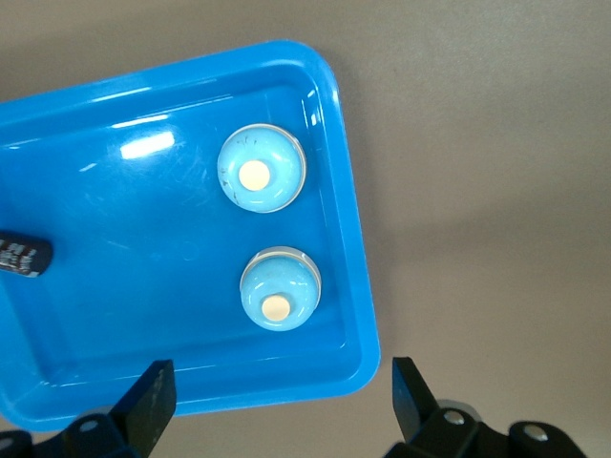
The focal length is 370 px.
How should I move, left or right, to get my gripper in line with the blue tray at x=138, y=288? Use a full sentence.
To reach the blue tray, the hand has to go left.
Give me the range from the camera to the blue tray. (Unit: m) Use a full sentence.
Judging by eye, the blue tray is 0.310 metres from the camera.
